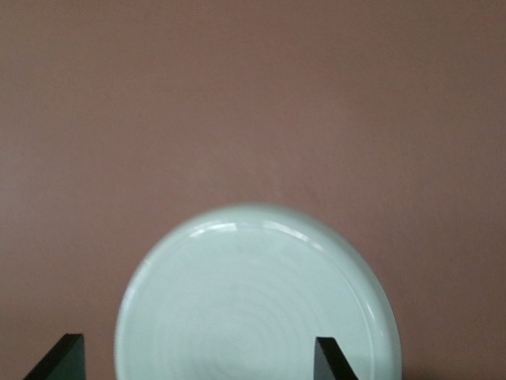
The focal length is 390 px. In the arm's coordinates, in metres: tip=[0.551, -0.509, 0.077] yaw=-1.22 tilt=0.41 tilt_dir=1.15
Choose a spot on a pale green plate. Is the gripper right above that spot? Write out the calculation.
Pale green plate: pixel (258, 323)
Spot straight below the gripper: (245, 321)
Error right in the image ~ 0.008 m
Error up in the image ~ -0.002 m
Image right, in the arm's axes = (cos(yaw), sin(yaw)) = (cos(-1.22), sin(-1.22)) = (0.344, -0.939)
Image up, in the arm's axes = (-sin(yaw), cos(yaw)) = (0.939, 0.344)
Move = error right * image right + error up * image up = 0.008 * (0.344, -0.939) + (-0.002) * (0.939, 0.344) = (0.001, -0.008) m
New position = tip + move = (0.551, -0.509) + (0.001, -0.008) = (0.552, -0.517) m
Length of the move = sqrt(0.001**2 + (-0.008)**2) = 0.008 m
Lined up (within 0.02 m)? 0.008 < 0.02, so yes
